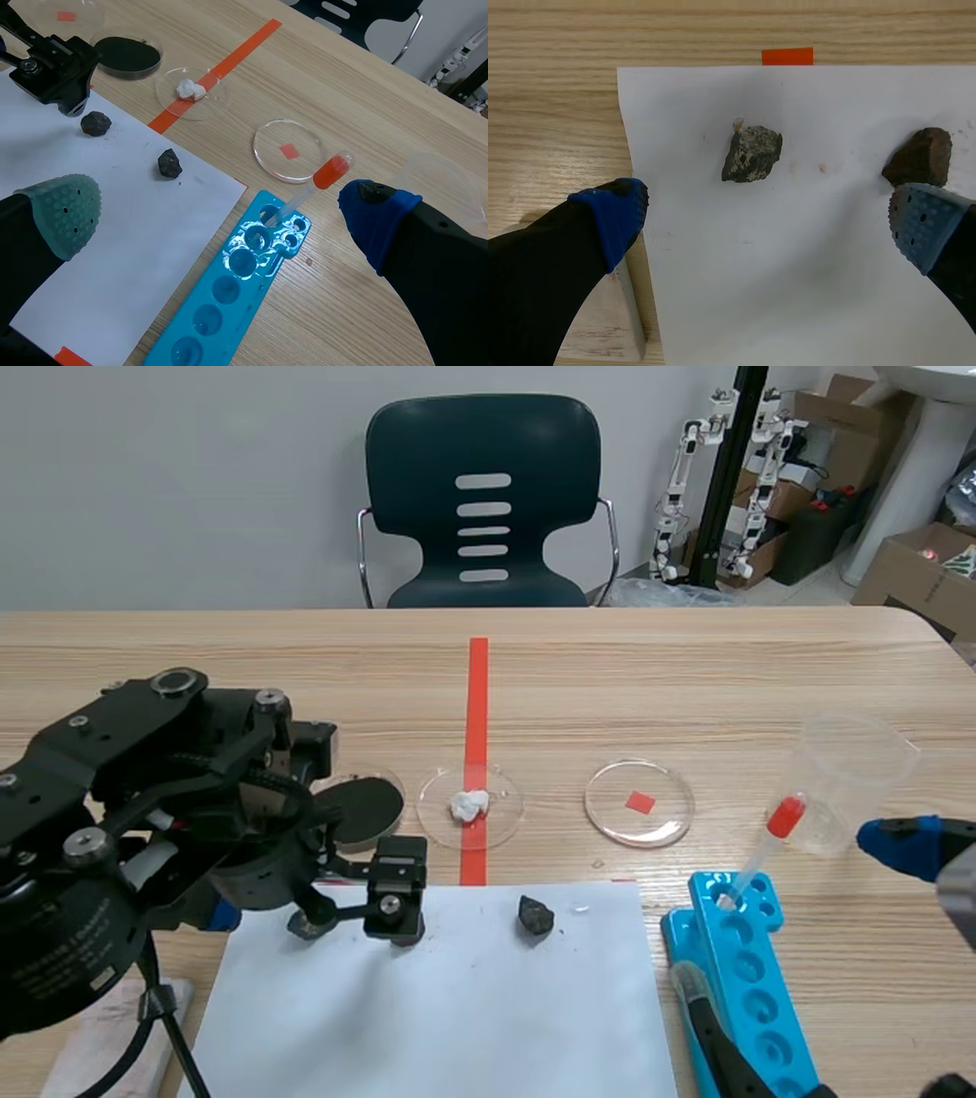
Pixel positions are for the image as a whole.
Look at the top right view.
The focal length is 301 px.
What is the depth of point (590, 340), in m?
0.186
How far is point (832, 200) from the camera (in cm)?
14.6
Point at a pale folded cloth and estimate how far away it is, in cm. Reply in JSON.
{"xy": [602, 328], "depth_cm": 18.0}
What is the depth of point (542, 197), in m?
0.157
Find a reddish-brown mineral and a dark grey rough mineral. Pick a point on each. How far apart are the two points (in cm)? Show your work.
Reddish-brown mineral: pixel (921, 155), depth ≈ 11.9 cm
Dark grey rough mineral: pixel (751, 152), depth ≈ 11.6 cm
Difference in the image plane ≈ 6.8 cm
Depth difference = 11.9 - 11.6 = 0.3 cm
Total distance = √(difference in the image plane² + depth difference²) = √(6.8² + 0.3²) = 6.8 cm
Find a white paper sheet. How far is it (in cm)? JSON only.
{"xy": [740, 289], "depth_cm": 17.6}
